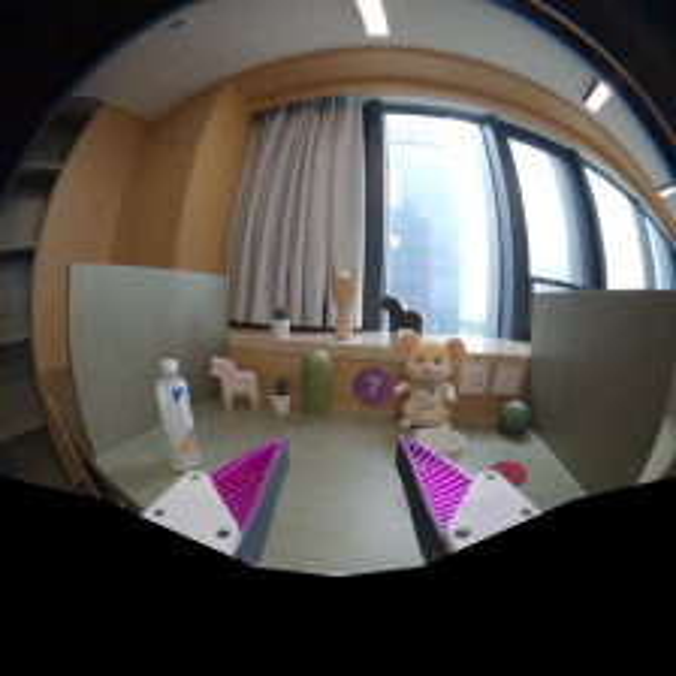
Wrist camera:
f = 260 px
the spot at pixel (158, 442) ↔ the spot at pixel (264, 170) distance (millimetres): 1217
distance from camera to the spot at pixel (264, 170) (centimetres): 106.6
